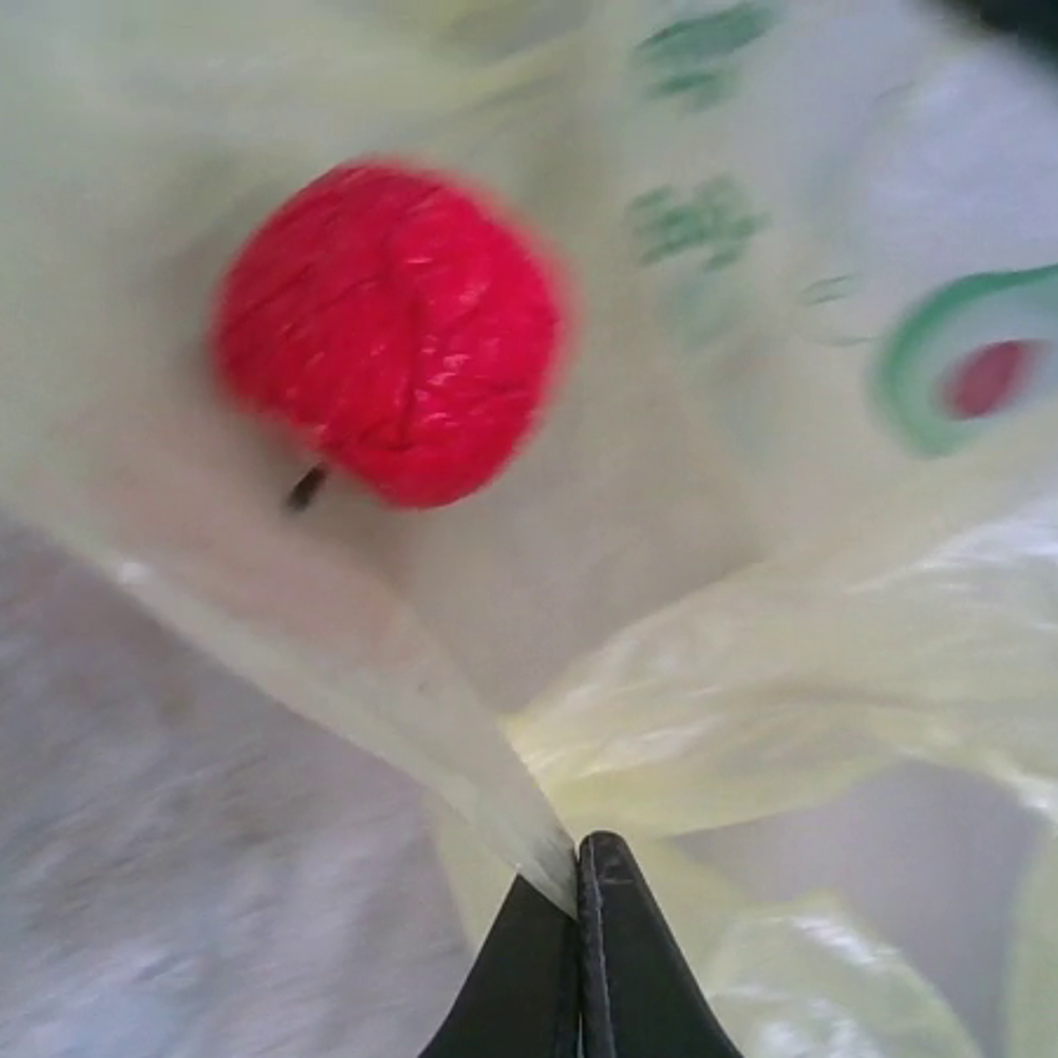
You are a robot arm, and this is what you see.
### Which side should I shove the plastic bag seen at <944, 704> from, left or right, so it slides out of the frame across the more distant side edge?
right

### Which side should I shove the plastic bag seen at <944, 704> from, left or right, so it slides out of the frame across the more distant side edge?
right

